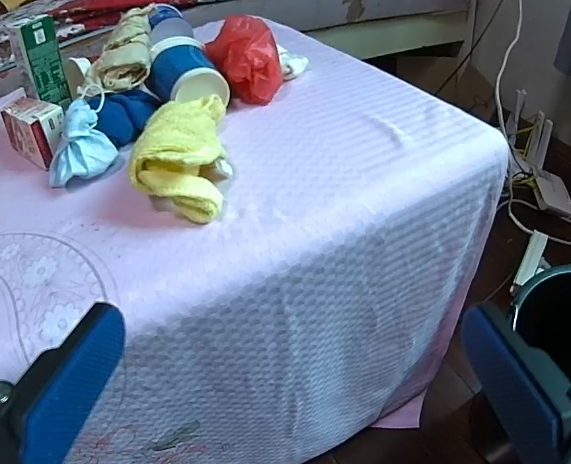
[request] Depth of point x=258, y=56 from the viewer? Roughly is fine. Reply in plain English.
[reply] Looks like 333 mm.
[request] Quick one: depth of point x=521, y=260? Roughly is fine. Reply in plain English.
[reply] The depth is 735 mm.
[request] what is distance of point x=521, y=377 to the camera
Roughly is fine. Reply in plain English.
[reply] I'd estimate 77 mm.
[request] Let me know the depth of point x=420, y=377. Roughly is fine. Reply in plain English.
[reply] Approximately 487 mm.
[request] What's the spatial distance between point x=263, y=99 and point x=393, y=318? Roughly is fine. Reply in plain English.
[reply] I'd say 233 mm.
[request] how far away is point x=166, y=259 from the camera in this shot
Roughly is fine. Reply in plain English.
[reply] Around 236 mm.
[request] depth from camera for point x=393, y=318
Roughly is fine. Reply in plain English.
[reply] The camera is 351 mm from point x=393, y=318.
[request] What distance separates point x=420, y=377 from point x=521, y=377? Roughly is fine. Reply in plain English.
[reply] My estimate is 457 mm.
